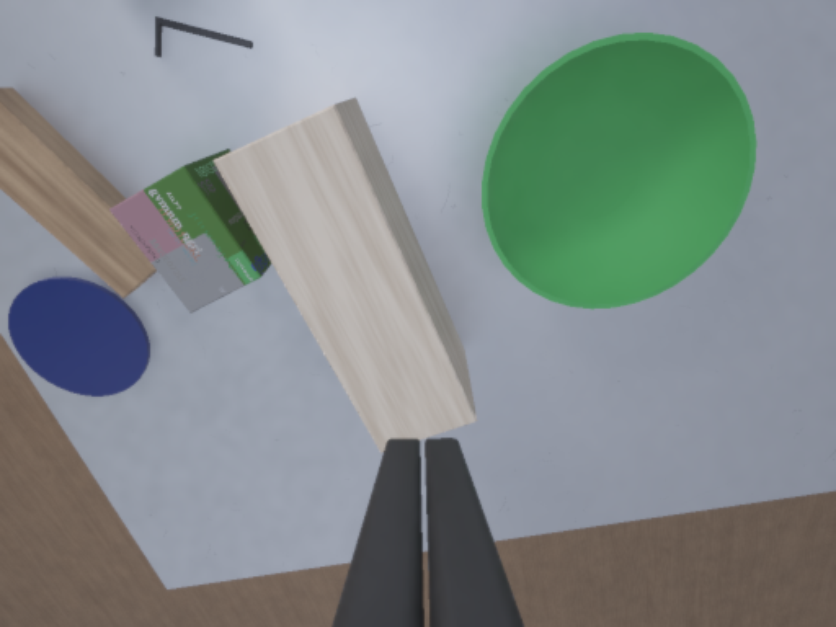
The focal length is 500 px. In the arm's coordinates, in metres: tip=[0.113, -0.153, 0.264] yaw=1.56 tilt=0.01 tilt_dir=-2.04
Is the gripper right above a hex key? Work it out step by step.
Hex key: pixel (195, 31)
Going straight down, the gripper lands at: (418, 198)
Error right in the picture ≈ -0.114 m
Error up in the picture ≈ 0.086 m
Picture right, in the arm's axes = (cos(yaw), sin(yaw)) = (cos(1.56), sin(1.56)) = (0.011, 1.000)
Picture up, in the arm's axes = (-sin(yaw), cos(yaw)) = (-1.000, 0.011)
Move = error right × picture right + error up × picture up = -0.114 × (0.011, 1.000) + 0.086 × (-1.000, 0.011) = (-0.087, -0.113) m
Goal = tip + move = (0.113, -0.153) + (-0.087, -0.113) = (0.026, -0.266) m
Length of the move = √((-0.087)² + (-0.113)²) = 0.143 m
Lined up (within 0.02 m)? 0.143 ≥ 0.02, so no
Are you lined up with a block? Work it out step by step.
Block: pixel (355, 270)
Going straight down, the gripper lands at: (418, 198)
Error right in the picture ≈ -0.029 m
Error up in the picture ≈ -0.015 m
Picture right, in the arm's axes = (cos(yaw), sin(yaw)) = (cos(1.56), sin(1.56)) = (0.011, 1.000)
Picture up, in the arm's axes = (-sin(yaw), cos(yaw)) = (-1.000, 0.011)
Move = error right × picture right + error up × picture up = -0.029 × (0.011, 1.000) + (-0.015) × (-1.000, 0.011) = (0.015, -0.029) m
Goal = tip + move = (0.113, -0.153) + (0.015, -0.029) = (0.128, -0.182) m
Length of the move = √(0.015² + (-0.029)²) = 0.033 m
Lined up (within 0.02 m)? 0.033 ≥ 0.02, so no
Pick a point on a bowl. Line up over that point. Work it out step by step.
Bowl: pixel (619, 170)
Going straight down, the gripper lands at: (418, 198)
Error right in the picture ≈ 0.115 m
Error up in the picture ≈ 0.017 m
Picture right, in the arm's axes = (cos(yaw), sin(yaw)) = (cos(1.56), sin(1.56)) = (0.011, 1.000)
Picture up, in the arm's axes = (-sin(yaw), cos(yaw)) = (-1.000, 0.011)
Move = error right × picture right + error up × picture up = 0.115 × (0.011, 1.000) + 0.017 × (-1.000, 0.011) = (-0.016, 0.115) m
Goal = tip + move = (0.113, -0.153) + (-0.016, 0.115) = (0.097, -0.038) m
Length of the move = √((-0.016)² + 0.115²) = 0.116 m
Lined up already (within 0.02 m)? 0.116 ≥ 0.02, so no
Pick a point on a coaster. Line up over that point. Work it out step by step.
Coaster: pixel (79, 337)
Going straight down, the gripper lands at: (418, 198)
Error right in the picture ≈ -0.225 m
Error up in the picture ≈ -0.090 m
Picture right, in the arm's axes = (cos(yaw), sin(yaw)) = (cos(1.56), sin(1.56)) = (0.011, 1.000)
Picture up, in the arm's axes = (-sin(yaw), cos(yaw)) = (-1.000, 0.011)
Move = error right × picture right + error up × picture up = -0.225 × (0.011, 1.000) + (-0.090) × (-1.000, 0.011) = (0.088, -0.226) m
Goal = tip + move = (0.113, -0.153) + (0.088, -0.226) = (0.201, -0.379) m
Length of the move = √(0.088² + (-0.226)²) = 0.243 m
Lined up already (within 0.02 m)? 0.243 ≥ 0.02, so no
